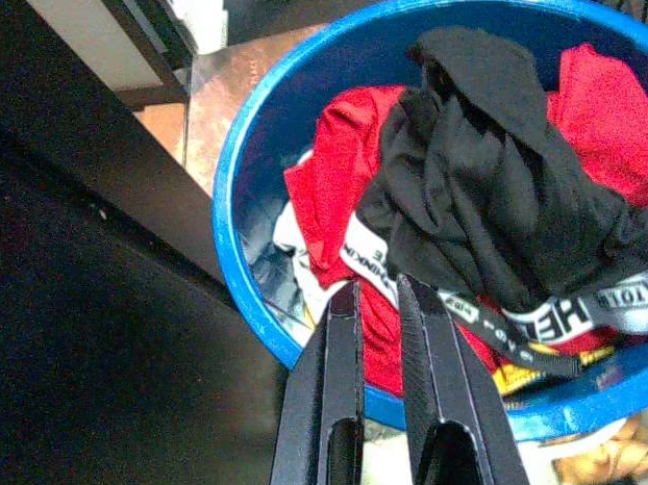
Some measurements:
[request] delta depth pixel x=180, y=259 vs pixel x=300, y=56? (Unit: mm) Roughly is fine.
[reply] about 54 millimeters
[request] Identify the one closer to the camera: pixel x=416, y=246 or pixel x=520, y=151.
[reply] pixel x=520, y=151
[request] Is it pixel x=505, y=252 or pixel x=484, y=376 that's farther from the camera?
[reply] pixel x=505, y=252
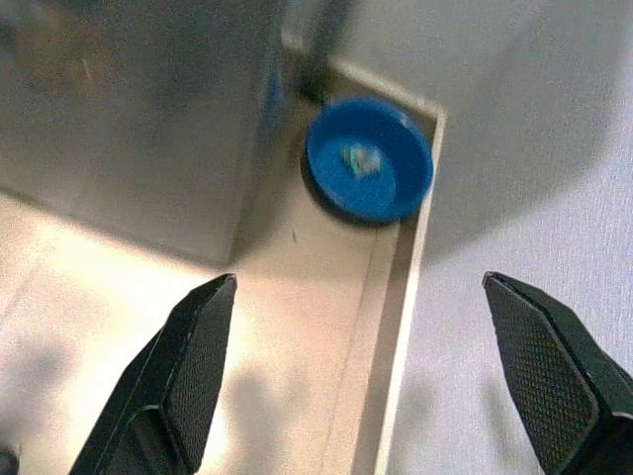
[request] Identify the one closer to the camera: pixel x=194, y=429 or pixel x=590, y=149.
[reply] pixel x=194, y=429
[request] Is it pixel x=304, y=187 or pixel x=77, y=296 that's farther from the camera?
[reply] pixel x=304, y=187
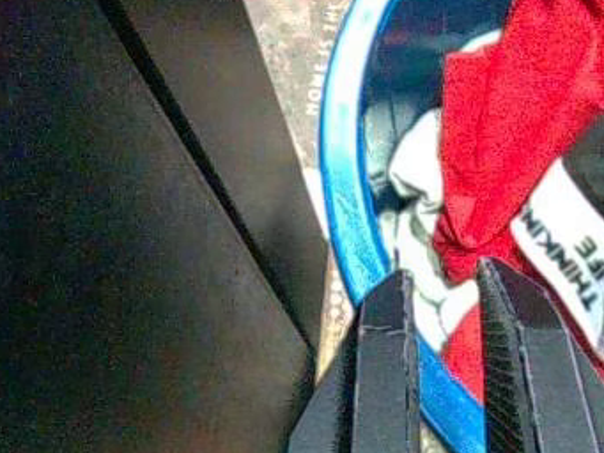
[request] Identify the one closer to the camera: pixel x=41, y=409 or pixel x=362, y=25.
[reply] pixel x=41, y=409
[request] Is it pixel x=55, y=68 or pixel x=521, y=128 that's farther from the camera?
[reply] pixel x=521, y=128
